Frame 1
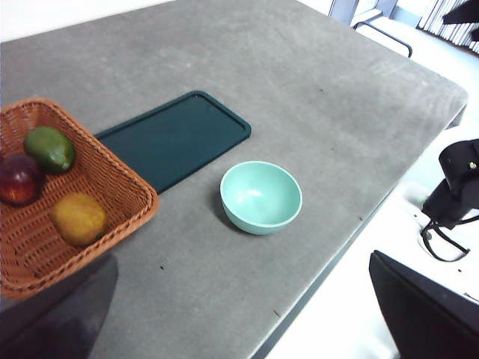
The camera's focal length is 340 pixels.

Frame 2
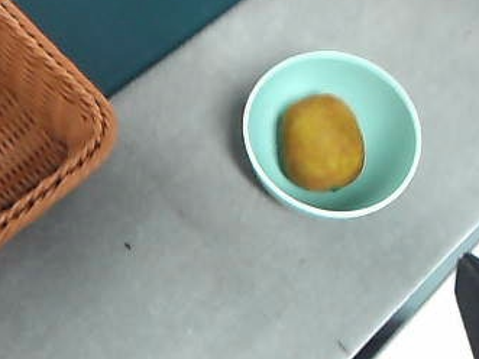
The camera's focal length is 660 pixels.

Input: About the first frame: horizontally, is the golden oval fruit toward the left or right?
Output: left
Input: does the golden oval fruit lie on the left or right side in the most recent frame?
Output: right
